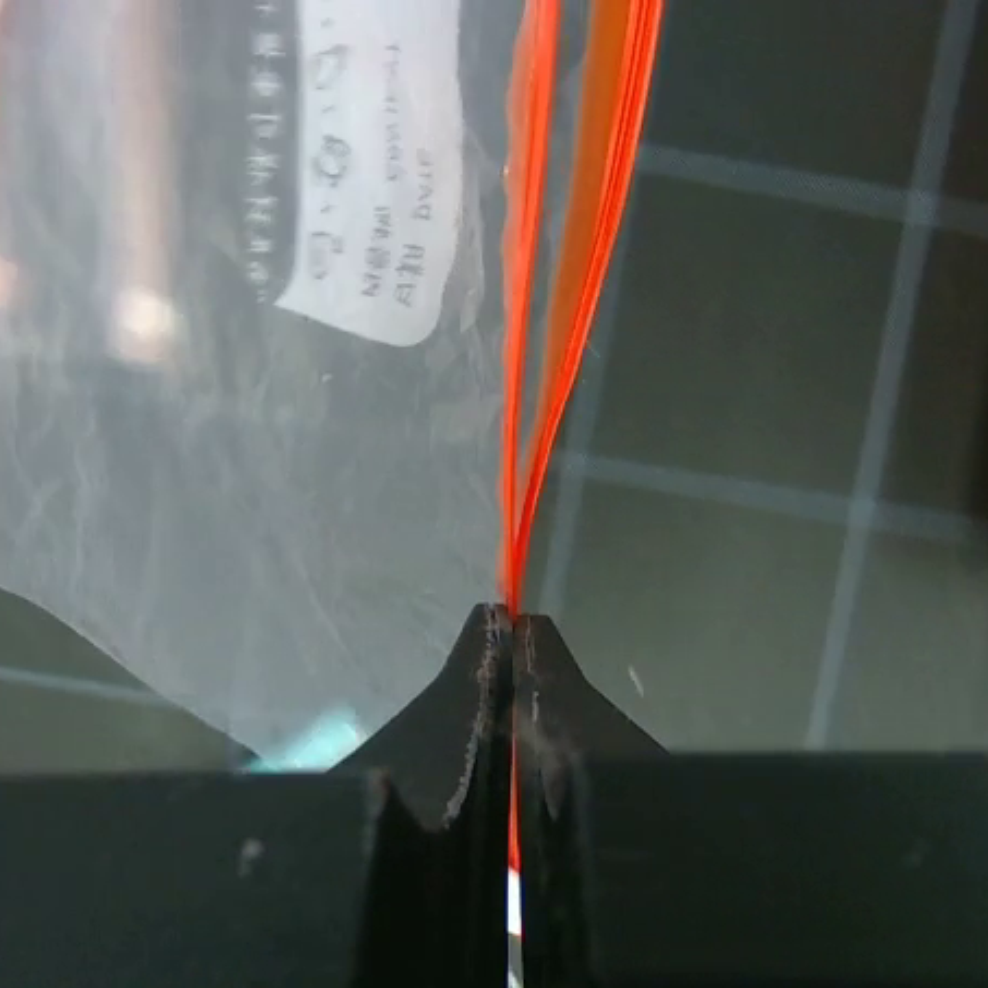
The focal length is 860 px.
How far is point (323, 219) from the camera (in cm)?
29.1
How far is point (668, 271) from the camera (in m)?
0.296
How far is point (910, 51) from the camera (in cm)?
29.0
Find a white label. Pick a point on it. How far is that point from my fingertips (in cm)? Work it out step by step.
Where the fingertips would meet: pixel (512, 633), depth ≈ 14.9 cm
White label: pixel (378, 64), depth ≈ 28.4 cm
Forward = object depth − fingertip depth = 28.4 − 14.9 = 13.5 cm
Right of the fingertips ≈ -4.8 cm
Down from the fingertips ≈ -17.3 cm
Total distance = √(forward² + right² + down²) = √(13.5² + (-4.8)² + (-17.3)²) = 22.5 cm
